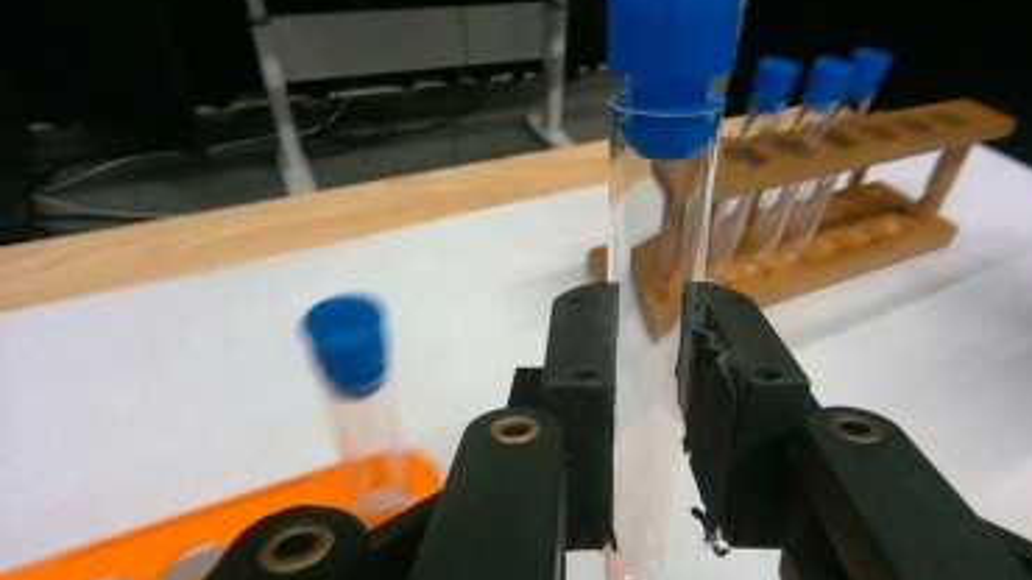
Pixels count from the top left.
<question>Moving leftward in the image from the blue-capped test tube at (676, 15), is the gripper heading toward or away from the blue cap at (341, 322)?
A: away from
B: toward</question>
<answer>B</answer>
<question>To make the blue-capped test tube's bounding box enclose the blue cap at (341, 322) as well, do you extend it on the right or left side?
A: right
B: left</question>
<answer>B</answer>
